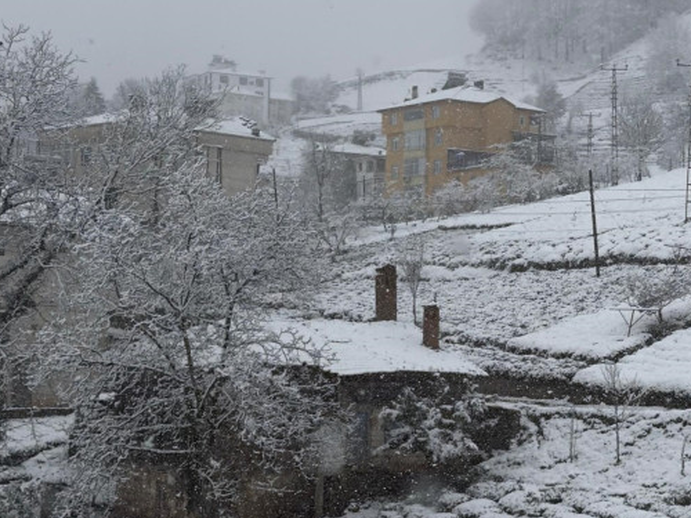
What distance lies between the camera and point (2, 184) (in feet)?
90.4

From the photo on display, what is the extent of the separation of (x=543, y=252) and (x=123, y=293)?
33.2 m

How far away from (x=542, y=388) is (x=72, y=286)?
15.6 meters

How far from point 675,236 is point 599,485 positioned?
26.5 meters

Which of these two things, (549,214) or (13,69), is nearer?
(13,69)

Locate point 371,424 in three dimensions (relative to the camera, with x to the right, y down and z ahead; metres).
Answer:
(0.69, 4.10, 27.21)

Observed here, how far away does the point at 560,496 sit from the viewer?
1014 inches

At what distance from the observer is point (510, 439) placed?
30.4 metres

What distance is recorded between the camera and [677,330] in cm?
3813

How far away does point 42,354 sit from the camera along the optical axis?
2546 cm

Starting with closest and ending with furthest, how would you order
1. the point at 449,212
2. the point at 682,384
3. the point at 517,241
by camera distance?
the point at 682,384 → the point at 517,241 → the point at 449,212

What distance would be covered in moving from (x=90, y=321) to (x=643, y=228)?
115ft

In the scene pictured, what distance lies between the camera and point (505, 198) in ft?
245

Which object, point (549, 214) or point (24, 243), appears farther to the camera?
point (549, 214)

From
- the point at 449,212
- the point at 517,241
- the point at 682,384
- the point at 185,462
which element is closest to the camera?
the point at 185,462

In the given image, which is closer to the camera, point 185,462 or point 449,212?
point 185,462

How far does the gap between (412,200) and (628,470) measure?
50930 millimetres

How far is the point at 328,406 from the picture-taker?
87.0 feet

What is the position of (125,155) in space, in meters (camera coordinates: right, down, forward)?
(-5.58, -2.71, 29.12)

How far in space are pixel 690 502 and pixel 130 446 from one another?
1248 cm

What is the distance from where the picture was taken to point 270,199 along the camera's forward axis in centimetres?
3086

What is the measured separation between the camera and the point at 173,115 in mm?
35650

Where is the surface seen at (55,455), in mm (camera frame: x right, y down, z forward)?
(-8090, 5567, 33070)
